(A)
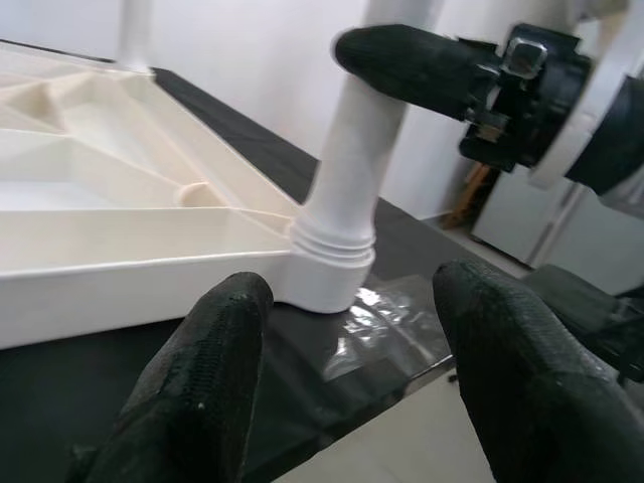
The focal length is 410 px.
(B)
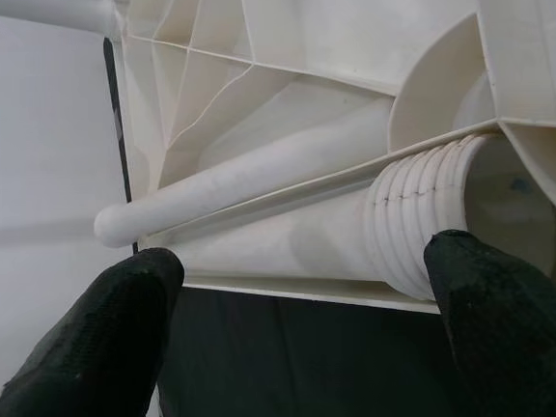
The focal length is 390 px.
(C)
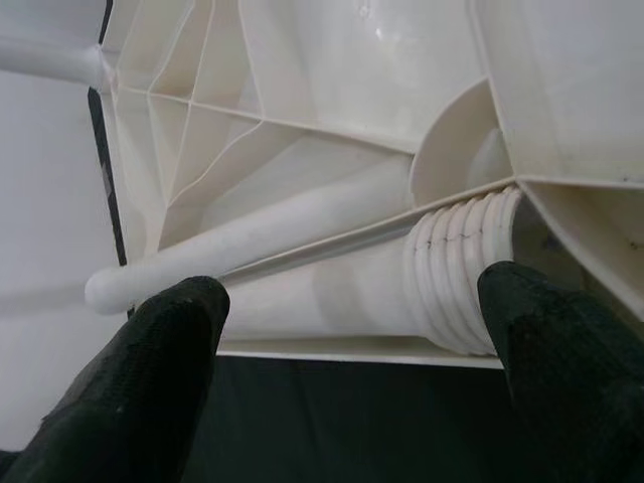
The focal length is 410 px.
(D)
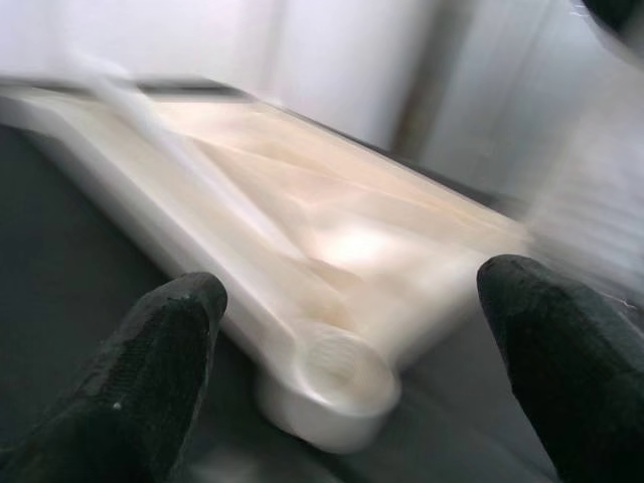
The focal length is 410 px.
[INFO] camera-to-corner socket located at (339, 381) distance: 22 centimetres.
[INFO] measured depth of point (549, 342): 7 centimetres.
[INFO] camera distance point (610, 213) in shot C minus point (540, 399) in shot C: 4 centimetres.
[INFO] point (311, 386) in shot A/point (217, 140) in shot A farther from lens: Point (217, 140) in shot A.
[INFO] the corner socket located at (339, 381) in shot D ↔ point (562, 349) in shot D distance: 16 centimetres.
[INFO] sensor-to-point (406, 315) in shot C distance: 14 centimetres.
